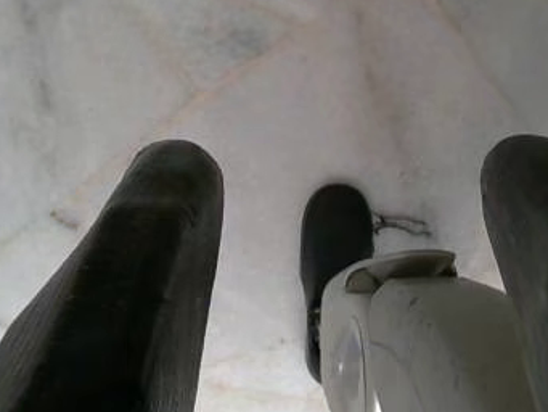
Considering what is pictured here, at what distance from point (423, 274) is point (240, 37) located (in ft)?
1.182

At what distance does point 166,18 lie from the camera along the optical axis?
2.102 ft

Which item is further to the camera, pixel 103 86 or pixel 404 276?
pixel 103 86

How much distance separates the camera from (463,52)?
628 millimetres

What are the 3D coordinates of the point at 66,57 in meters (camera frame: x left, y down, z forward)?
(0.206, -0.149, 0.652)

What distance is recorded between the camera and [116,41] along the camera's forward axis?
2.121 ft

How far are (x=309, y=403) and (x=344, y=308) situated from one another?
30.3 cm

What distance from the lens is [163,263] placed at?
0.227ft

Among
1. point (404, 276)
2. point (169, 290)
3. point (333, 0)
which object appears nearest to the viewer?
point (169, 290)

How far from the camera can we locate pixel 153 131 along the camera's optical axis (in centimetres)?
65.3

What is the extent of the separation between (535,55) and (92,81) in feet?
1.461

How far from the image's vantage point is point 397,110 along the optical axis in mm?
637

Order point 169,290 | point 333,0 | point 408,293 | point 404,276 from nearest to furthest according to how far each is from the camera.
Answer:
point 169,290 < point 408,293 < point 404,276 < point 333,0

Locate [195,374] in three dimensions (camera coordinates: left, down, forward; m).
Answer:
(0.010, 0.022, 0.091)

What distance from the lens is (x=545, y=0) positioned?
623 millimetres

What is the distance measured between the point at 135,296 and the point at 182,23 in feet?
2.003

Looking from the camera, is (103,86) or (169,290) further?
(103,86)

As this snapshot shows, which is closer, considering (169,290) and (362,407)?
(169,290)

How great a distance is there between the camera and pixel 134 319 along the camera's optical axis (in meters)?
0.063

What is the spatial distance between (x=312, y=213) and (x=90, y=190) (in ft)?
0.730

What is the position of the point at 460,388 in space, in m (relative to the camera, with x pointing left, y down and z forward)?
(-0.055, 0.053, 0.195)

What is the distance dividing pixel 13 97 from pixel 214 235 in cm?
62.8

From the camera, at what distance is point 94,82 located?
25.70 inches
